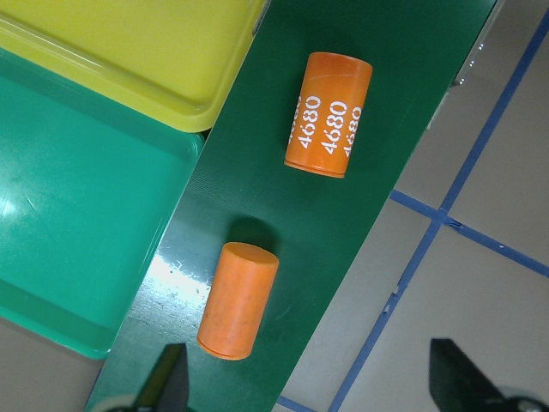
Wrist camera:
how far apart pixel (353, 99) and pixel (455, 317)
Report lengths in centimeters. I get 26.7 cm.
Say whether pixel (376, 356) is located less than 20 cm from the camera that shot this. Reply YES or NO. NO
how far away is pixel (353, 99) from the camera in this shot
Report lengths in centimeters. Looks like 27.4 cm.
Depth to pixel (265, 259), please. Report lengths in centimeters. Around 30.6 cm.
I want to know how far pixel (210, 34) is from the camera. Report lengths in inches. It's roughly 14.5 in from the lens.
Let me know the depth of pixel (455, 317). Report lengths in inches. Somewhere near 16.2 in.
